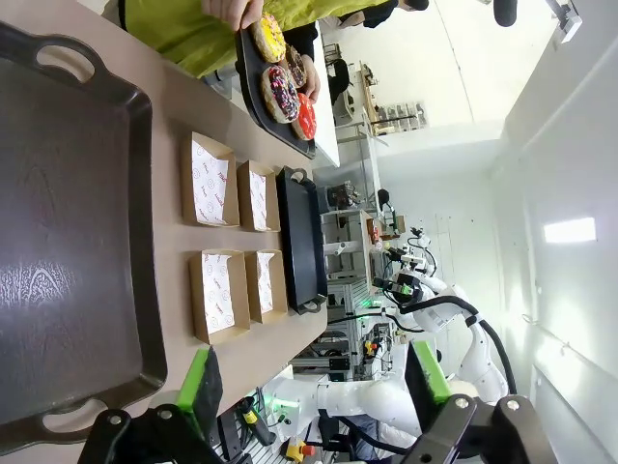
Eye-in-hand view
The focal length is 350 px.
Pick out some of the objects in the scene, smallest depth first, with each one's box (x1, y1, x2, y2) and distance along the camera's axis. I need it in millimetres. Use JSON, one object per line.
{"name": "black rectangular tray", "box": [0, 22, 167, 455], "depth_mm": 309}
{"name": "brown cardboard box", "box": [189, 249, 250, 345], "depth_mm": 619}
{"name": "brown cardboard box", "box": [181, 132, 239, 226], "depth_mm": 641}
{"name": "brown cardboard box", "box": [245, 249, 289, 324], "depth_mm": 803}
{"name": "brown cardboard box", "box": [238, 160, 280, 232], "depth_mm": 820}
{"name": "black rectangular tray", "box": [276, 166, 327, 314], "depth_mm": 983}

